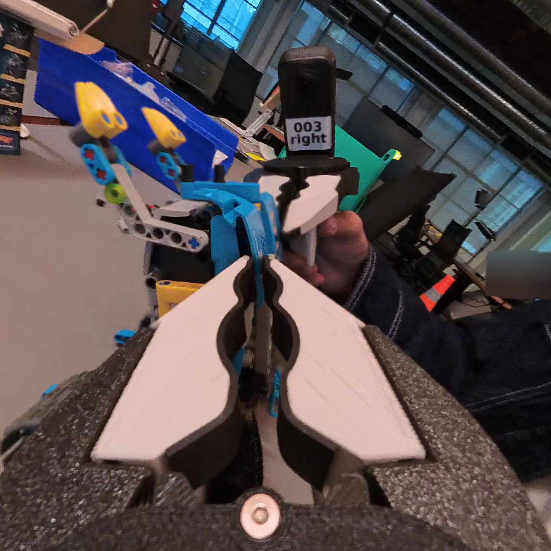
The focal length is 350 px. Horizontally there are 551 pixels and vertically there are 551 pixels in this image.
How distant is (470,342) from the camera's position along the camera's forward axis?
433 millimetres

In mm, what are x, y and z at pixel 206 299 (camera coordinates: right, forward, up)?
(-22, 105, -8)

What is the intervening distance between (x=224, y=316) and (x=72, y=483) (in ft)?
0.168

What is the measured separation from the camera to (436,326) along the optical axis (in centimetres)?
42.6

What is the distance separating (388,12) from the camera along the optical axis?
5043mm

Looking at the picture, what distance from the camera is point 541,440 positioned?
0.317 m

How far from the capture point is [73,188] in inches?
15.36

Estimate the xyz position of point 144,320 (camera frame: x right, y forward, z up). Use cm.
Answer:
(-8.0, 20.5, -2.9)

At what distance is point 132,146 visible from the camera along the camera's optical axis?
0.538 metres

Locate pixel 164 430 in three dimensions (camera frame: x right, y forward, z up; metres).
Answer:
(-0.022, 0.066, -0.031)

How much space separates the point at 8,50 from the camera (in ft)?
1.073

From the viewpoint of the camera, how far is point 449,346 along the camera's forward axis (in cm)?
41.6

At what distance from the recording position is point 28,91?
541 mm
